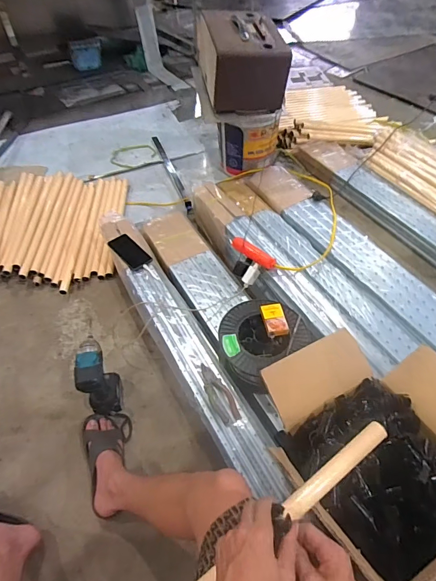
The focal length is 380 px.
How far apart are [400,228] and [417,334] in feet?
1.690

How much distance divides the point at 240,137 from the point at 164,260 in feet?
2.282

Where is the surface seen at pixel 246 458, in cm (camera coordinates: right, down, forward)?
(6.4, 37.8, 83.7)

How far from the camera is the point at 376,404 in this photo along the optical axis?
0.819m

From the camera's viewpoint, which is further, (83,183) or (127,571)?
(83,183)

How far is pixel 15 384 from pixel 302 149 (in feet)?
5.145

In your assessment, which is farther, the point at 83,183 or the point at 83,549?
the point at 83,183

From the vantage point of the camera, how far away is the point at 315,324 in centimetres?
105.4

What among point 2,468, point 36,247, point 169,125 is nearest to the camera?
point 2,468

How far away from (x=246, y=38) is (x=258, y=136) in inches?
13.96

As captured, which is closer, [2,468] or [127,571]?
[127,571]

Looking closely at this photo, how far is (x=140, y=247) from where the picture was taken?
1263mm

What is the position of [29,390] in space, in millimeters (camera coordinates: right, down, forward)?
(-554, 294, 1105)

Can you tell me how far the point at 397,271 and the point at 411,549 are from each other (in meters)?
0.866

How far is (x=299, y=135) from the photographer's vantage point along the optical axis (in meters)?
1.838

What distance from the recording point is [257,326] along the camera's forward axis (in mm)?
1035

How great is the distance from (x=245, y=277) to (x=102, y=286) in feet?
1.737

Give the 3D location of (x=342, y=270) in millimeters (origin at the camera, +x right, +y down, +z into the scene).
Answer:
(429, -67, 1287)

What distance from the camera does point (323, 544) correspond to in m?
0.452

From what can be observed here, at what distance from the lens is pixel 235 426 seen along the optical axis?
2.881ft

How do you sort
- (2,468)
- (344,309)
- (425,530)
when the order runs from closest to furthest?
(425,530), (2,468), (344,309)

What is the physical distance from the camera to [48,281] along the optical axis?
1.359 meters

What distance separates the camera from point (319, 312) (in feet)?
3.551
